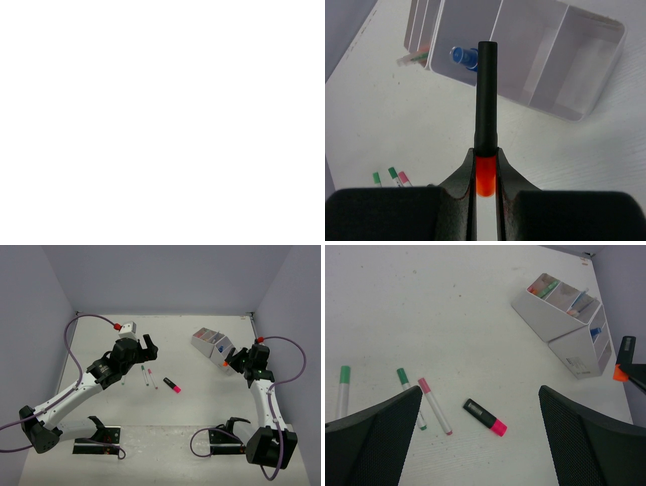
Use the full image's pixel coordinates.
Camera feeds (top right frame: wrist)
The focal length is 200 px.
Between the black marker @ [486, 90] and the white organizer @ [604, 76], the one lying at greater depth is the white organizer.
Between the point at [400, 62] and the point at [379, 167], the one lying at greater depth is the point at [379, 167].
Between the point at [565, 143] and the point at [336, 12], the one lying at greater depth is the point at [336, 12].
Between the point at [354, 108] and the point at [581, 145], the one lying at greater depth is the point at [354, 108].
